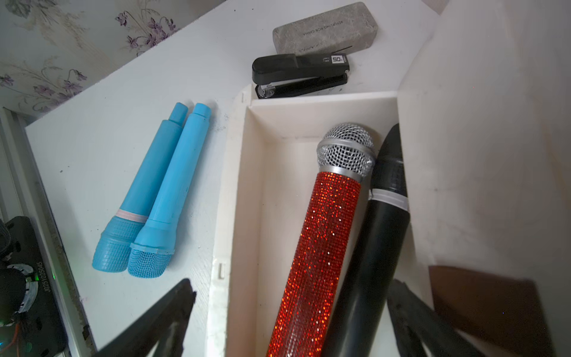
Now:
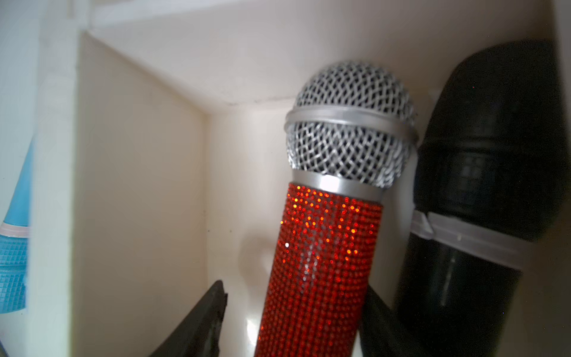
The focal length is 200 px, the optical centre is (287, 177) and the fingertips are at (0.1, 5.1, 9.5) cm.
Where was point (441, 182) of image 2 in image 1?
[381, 176]
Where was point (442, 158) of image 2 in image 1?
[384, 165]
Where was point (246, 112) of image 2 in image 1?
[289, 142]
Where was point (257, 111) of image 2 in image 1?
[295, 142]
